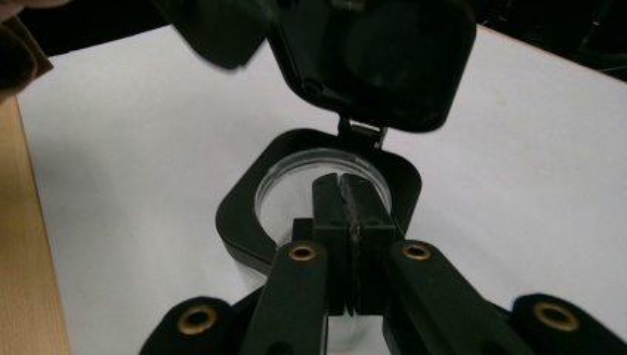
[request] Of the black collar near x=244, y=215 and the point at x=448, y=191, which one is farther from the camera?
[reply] the point at x=448, y=191
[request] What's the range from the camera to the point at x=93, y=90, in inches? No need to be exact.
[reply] 13in
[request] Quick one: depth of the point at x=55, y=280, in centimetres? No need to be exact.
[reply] 20cm
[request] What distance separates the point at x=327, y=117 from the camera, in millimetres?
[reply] 297mm
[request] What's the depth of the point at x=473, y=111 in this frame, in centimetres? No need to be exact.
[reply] 30cm
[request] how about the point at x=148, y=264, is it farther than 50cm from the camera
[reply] no
